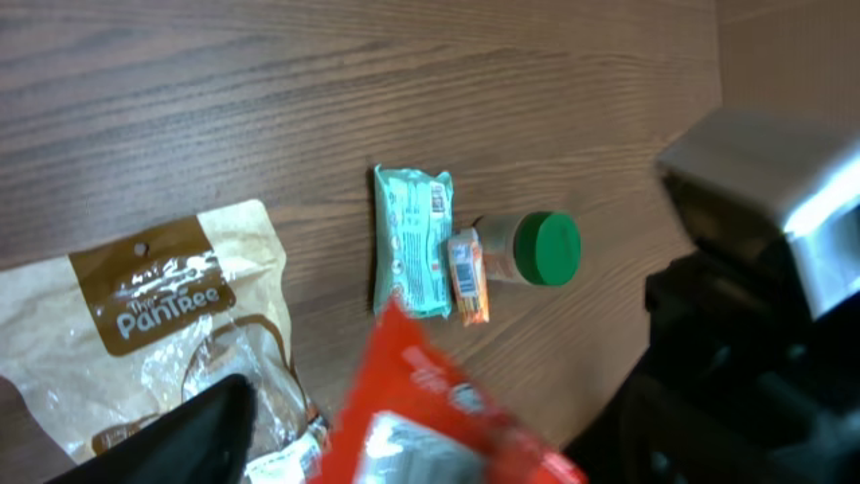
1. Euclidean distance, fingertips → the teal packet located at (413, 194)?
11.0 in
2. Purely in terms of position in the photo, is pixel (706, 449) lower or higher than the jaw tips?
lower
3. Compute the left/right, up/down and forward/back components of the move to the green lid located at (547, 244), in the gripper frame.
right: 3.9 in, then down: 3.6 in, then forward: 10.3 in
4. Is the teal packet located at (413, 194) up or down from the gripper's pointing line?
down
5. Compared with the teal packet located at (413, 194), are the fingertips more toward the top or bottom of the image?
bottom
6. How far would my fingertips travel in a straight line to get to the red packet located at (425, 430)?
0.7 in
